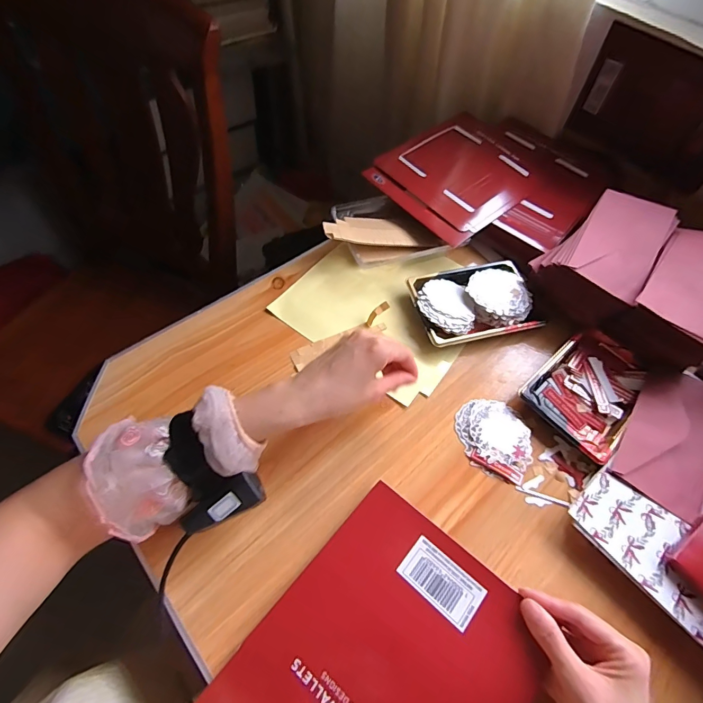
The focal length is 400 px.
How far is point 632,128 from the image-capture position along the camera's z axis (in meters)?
0.64

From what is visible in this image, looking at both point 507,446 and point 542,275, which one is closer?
point 507,446

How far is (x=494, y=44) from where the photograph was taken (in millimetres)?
673

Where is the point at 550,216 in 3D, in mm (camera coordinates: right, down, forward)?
(300, -203, 603)

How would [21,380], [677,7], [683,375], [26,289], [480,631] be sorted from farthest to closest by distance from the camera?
[26,289] > [21,380] > [677,7] > [683,375] > [480,631]

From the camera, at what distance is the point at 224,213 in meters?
0.74

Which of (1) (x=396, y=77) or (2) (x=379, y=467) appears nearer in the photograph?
(2) (x=379, y=467)

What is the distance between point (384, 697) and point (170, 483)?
0.24 metres

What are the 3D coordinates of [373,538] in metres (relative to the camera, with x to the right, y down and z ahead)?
(0.021, 0.176, 0.376)

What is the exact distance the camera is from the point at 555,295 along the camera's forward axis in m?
0.51

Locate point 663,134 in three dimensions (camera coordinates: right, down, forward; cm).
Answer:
(48.0, -33.5, 61.7)

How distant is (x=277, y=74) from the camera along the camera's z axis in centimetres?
100.4

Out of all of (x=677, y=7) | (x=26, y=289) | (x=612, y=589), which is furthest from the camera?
(x=26, y=289)

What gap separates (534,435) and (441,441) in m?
0.11

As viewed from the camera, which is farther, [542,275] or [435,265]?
[435,265]

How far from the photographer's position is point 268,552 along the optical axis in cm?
38.0

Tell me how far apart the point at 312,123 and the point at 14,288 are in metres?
0.92

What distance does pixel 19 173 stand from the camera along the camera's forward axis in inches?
37.89

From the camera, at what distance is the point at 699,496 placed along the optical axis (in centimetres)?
41.8

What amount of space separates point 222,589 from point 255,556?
0.126 ft

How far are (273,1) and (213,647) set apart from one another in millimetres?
1153

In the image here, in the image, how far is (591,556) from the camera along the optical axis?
39.6cm

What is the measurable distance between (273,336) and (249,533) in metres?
0.23
